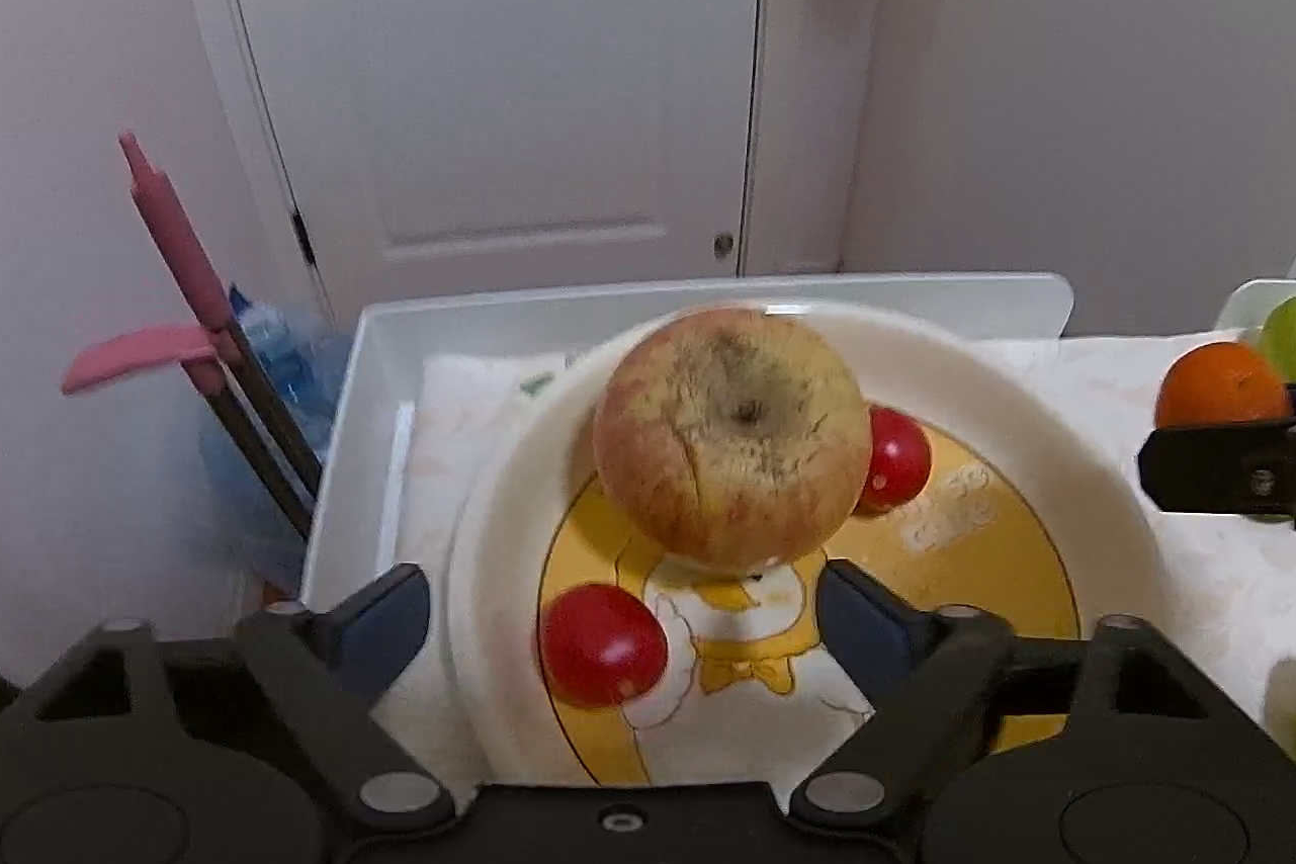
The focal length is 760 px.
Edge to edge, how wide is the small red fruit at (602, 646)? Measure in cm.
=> 3.1cm.
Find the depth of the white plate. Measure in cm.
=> 24.7cm.
